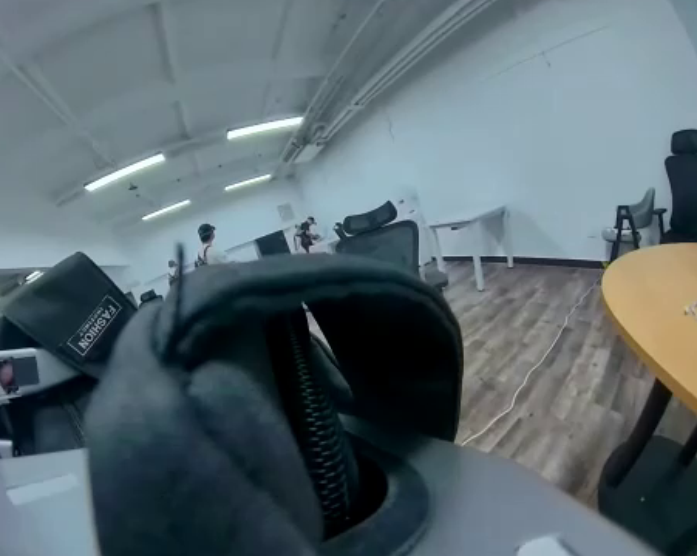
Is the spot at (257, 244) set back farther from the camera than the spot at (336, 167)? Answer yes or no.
No
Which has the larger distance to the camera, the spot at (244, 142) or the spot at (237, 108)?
The spot at (244, 142)
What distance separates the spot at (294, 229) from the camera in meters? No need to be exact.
Approx. 6.4 m
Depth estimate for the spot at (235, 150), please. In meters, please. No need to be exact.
Approx. 4.6 m
